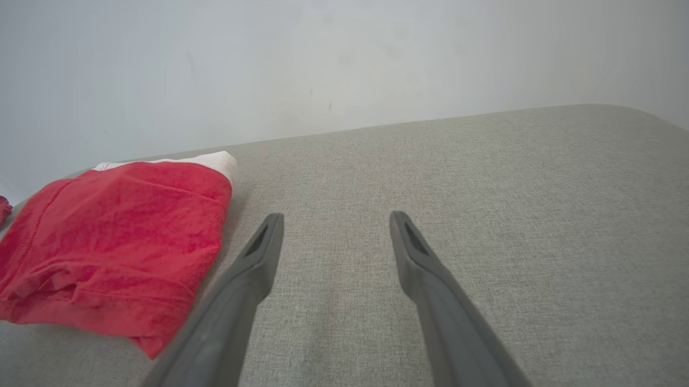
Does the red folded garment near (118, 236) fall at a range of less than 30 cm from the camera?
Yes
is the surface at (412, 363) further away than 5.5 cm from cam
Yes
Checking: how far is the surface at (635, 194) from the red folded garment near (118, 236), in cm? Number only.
41.5
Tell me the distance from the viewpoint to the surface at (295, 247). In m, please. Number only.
0.213
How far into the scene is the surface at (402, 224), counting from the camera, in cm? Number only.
10.1
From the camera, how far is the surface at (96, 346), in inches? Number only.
6.9
